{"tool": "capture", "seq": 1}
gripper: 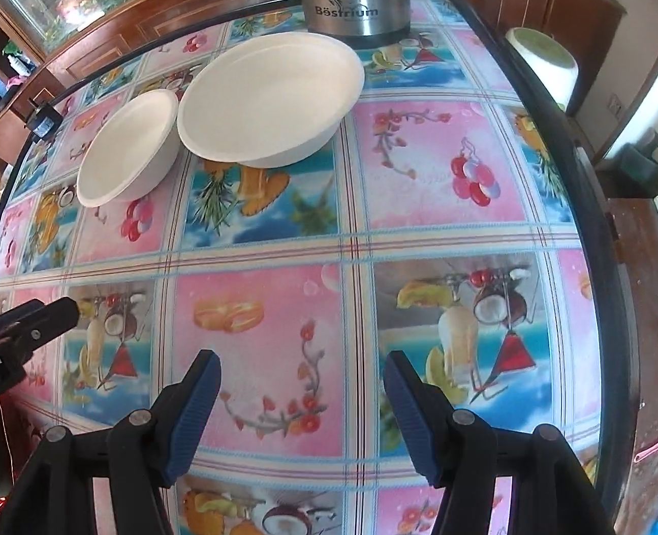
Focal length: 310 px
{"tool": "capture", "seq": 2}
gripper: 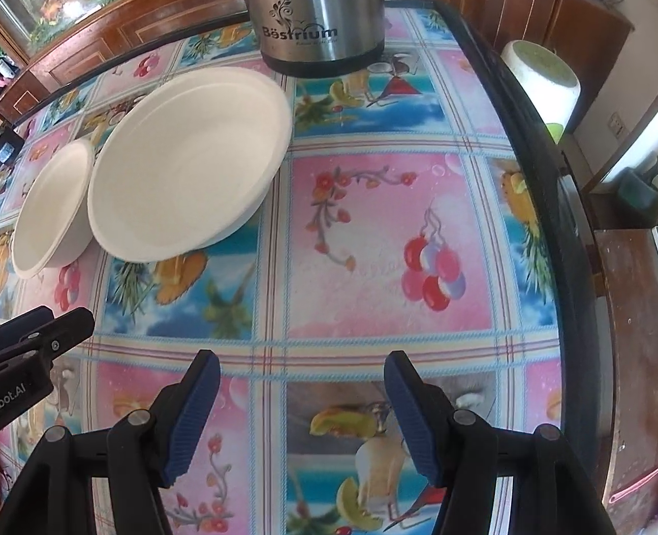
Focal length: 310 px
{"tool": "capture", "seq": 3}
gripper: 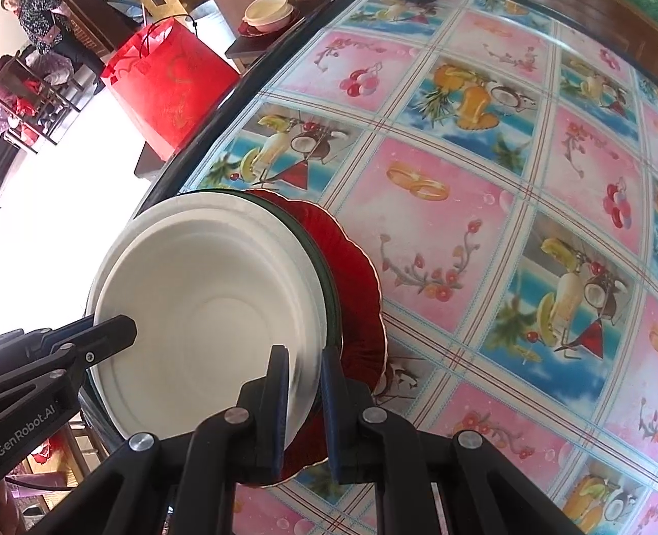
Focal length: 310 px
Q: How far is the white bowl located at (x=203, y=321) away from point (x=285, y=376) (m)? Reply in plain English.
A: About 0.085 metres.
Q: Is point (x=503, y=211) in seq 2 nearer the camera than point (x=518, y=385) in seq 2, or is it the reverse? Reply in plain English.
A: Point (x=518, y=385) in seq 2, by the look of it.
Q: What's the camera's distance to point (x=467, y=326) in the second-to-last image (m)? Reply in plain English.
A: The depth is 0.168 metres.
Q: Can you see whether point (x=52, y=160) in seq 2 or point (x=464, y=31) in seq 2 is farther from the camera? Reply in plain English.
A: point (x=464, y=31) in seq 2
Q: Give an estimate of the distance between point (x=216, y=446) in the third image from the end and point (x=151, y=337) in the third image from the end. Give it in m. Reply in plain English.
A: Looks like 0.097 metres.
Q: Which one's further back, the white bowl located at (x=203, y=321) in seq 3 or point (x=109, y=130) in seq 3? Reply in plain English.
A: That would be point (x=109, y=130) in seq 3.
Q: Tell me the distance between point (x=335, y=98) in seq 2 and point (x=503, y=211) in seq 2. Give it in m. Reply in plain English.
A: Approximately 0.159 metres.
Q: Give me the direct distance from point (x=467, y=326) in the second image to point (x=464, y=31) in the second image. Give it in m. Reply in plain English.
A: Roughly 0.322 metres.
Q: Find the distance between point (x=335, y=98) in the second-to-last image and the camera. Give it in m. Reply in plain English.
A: Close to 0.234 metres.
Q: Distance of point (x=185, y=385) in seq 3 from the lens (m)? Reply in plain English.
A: Roughly 0.158 metres.
